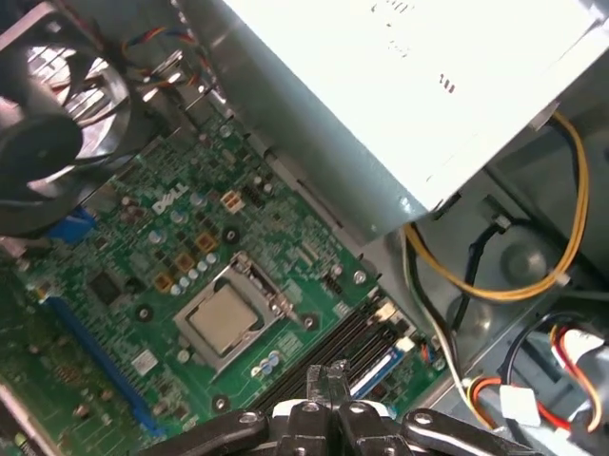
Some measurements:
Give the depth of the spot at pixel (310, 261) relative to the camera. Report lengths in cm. 24.4 cm.
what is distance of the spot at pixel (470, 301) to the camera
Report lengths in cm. 25.1 cm.
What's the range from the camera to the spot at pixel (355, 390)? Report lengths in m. 0.211 m.
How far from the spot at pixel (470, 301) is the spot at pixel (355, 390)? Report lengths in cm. 10.1 cm.
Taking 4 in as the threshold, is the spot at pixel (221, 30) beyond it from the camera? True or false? True.
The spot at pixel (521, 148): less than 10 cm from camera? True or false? False.
